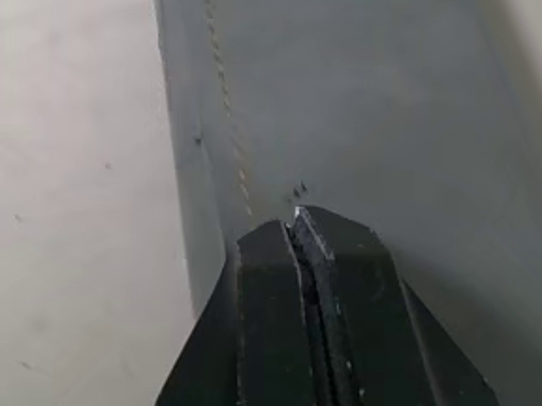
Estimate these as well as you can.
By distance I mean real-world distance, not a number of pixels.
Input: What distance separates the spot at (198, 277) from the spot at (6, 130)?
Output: 69 mm.
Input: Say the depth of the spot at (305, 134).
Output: 110 mm.
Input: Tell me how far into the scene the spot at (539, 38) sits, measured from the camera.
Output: 156 mm.
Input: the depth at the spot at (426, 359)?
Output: 67 mm.
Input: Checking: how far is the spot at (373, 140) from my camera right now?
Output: 109 mm.
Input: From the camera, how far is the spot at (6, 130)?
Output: 162 mm.
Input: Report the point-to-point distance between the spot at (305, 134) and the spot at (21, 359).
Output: 72 mm.
